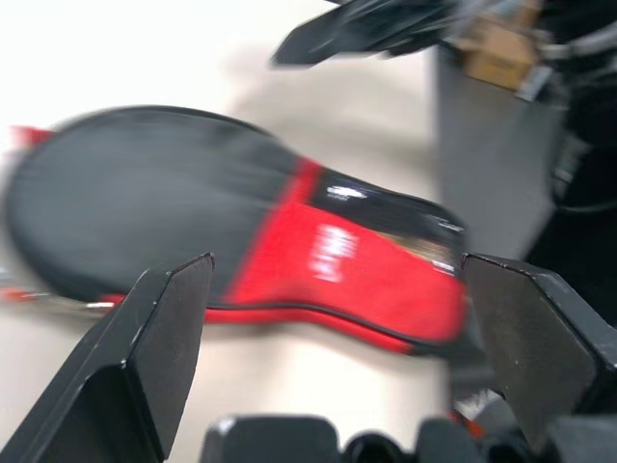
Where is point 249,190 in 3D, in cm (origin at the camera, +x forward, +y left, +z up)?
(24.6, 3.8, 2.7)

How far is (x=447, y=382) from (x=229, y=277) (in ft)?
0.422

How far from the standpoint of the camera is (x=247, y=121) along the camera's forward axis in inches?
13.06

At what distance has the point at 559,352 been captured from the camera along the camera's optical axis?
2.62 inches

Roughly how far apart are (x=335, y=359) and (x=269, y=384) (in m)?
0.037

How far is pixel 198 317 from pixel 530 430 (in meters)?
0.074

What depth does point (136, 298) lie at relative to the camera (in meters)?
0.070

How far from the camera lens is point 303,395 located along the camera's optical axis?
0.597 feet

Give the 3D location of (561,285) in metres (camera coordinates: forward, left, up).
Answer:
(0.074, -0.050, -0.011)

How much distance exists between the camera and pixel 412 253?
229 millimetres

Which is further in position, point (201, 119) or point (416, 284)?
point (201, 119)

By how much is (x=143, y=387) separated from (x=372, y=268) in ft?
0.545

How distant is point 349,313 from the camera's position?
19.4cm

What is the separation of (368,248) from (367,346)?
5.6cm

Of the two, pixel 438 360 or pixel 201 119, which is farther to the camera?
pixel 201 119

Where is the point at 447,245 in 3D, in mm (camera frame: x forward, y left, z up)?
(242, -89, -8)

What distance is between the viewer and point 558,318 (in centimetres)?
6.7

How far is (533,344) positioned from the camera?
0.074 metres

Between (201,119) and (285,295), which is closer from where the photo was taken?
(285,295)

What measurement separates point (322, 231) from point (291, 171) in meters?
0.058

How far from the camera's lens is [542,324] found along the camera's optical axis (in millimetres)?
71
